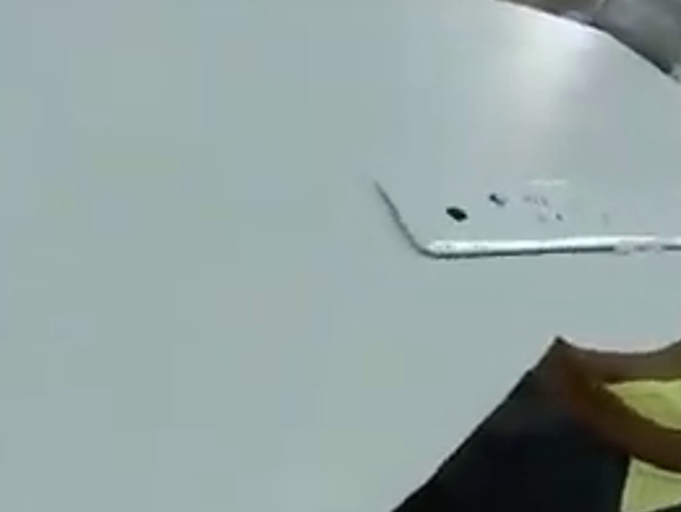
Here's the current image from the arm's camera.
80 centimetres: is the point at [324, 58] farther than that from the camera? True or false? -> false
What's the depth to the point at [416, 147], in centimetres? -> approx. 30.2 centimetres
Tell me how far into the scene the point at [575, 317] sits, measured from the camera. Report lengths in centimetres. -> approx. 22.3 centimetres
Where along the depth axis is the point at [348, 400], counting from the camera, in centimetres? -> approx. 16.5 centimetres
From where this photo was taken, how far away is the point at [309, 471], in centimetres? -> approx. 14.4 centimetres
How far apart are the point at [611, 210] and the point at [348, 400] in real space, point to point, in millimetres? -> approx. 232 millimetres
